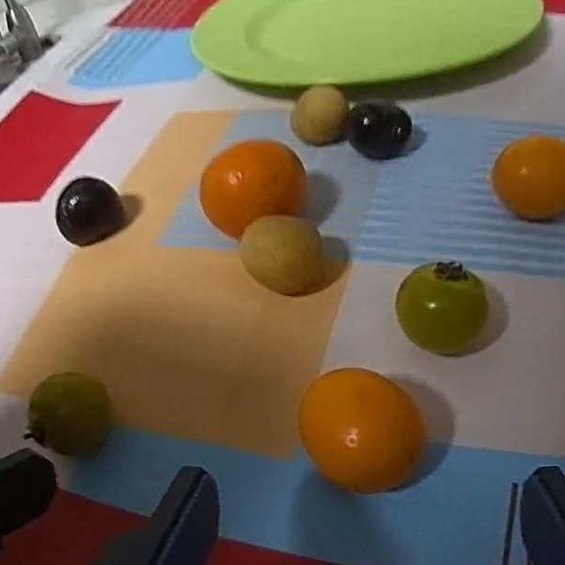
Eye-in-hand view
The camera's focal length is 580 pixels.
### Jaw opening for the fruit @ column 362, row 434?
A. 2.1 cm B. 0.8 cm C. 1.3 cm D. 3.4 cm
D

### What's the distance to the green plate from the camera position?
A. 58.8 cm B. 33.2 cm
B

